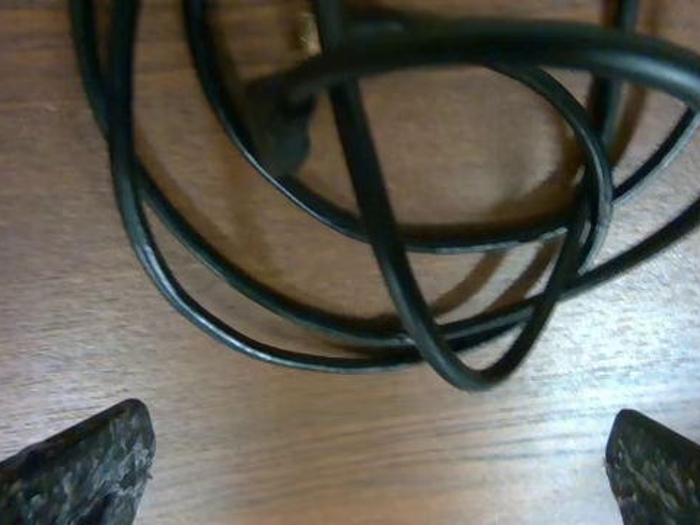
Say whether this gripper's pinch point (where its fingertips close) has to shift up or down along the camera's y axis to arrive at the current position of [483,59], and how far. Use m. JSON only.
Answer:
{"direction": "up", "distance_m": 0.060}

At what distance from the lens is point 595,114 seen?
0.451 ft

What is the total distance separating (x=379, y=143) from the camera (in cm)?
14.3

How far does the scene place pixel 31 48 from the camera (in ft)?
0.429

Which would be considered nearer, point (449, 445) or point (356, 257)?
point (356, 257)

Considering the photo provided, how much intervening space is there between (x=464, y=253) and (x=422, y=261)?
0.015 m

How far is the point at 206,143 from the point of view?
0.142m

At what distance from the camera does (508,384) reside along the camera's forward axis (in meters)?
0.184

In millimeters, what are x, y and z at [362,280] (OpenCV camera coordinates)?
(5, 6, 162)

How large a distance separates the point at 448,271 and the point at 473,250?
0.013 m

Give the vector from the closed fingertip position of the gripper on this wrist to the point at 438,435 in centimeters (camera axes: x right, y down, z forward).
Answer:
(3.0, 3.8, 9.9)

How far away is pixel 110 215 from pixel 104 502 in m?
0.093

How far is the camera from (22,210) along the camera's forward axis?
0.491 ft

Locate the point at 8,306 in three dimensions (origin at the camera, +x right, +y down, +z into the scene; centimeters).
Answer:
(-11.1, 1.5, 16.4)

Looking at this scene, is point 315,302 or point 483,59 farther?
point 315,302

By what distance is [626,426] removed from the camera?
8.7 centimetres

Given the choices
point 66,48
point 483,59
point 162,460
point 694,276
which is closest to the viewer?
point 483,59

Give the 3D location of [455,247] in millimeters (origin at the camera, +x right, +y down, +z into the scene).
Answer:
(35, -5, 153)

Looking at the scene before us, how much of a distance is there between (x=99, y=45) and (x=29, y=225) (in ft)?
0.196

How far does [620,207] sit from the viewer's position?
0.152m

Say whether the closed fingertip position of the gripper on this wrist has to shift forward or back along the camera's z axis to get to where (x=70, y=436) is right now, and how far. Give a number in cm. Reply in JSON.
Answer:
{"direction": "back", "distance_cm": 1.7}

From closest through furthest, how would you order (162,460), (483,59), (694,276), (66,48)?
(483,59)
(66,48)
(694,276)
(162,460)

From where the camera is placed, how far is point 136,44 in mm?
130

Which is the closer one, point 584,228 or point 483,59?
point 483,59

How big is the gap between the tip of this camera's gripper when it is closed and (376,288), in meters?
0.073

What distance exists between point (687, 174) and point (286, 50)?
5.26 inches
